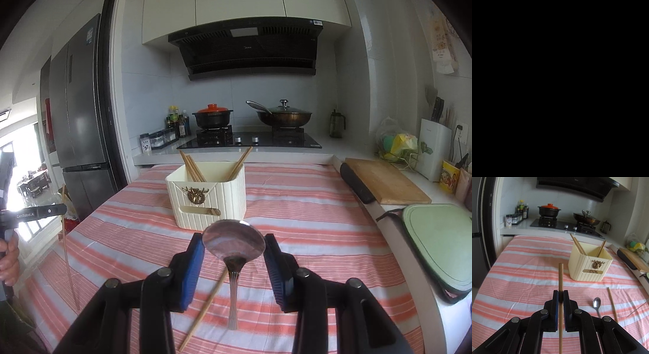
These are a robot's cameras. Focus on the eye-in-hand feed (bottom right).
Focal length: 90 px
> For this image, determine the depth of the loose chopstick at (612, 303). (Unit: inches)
12.4 inches.
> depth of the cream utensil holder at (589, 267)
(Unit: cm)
I'd say 35.2 centimeters.
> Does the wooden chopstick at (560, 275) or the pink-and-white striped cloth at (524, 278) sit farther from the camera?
Farther: the pink-and-white striped cloth
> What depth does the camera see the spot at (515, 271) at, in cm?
Maybe 36.3 centimeters.
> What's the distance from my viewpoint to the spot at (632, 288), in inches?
16.2 inches.
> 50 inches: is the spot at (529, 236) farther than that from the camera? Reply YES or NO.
NO
